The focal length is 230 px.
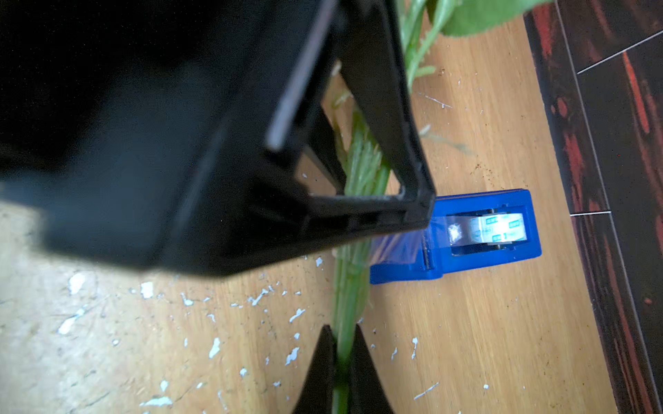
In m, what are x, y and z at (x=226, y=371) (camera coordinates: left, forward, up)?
(0.067, 0.142, -0.095)

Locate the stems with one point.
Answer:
(353, 286)

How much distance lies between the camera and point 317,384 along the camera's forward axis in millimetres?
66

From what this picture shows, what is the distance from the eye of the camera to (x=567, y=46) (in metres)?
0.422

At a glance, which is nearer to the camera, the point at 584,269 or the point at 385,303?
the point at 385,303

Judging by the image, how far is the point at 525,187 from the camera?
1.141 ft

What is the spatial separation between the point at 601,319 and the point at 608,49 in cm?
42.5

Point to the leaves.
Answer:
(477, 15)

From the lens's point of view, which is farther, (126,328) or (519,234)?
(519,234)

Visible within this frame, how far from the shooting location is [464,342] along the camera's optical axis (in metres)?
0.240

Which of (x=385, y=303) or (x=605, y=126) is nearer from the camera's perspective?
(x=385, y=303)

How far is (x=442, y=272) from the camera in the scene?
0.499ft

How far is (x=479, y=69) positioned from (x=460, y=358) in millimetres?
352

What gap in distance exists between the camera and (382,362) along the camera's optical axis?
192mm

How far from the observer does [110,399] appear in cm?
11.8

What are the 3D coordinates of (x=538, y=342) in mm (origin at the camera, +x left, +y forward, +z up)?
(-270, 306, -169)

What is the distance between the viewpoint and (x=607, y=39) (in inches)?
14.96

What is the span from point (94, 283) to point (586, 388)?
593 mm

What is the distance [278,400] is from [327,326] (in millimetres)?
102
